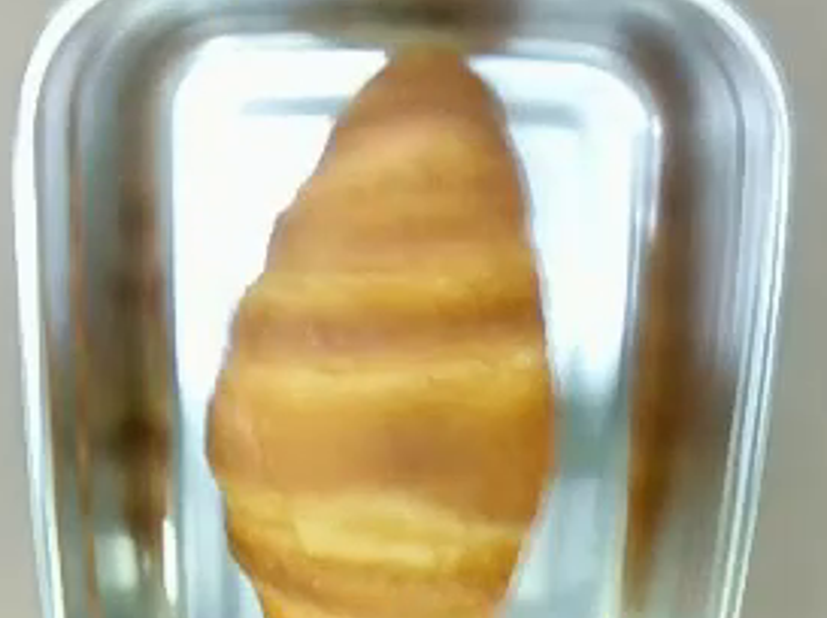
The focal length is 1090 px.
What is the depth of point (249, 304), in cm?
20.2
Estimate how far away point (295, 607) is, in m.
0.214
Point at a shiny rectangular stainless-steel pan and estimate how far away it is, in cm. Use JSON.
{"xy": [740, 174], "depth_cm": 17.6}
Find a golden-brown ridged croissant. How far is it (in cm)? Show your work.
Location: (392, 428)
Endpoints: (230, 350), (555, 434)
Size in pixels = sqrt((555 - 230)^2 + (434 - 350)^2) = 336 px
True size ≈ 6.3 cm
Depth = focal length * true size / size in pixels = 1090 * 6.3 / 336 = 20.4 cm
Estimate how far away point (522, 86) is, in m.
0.212
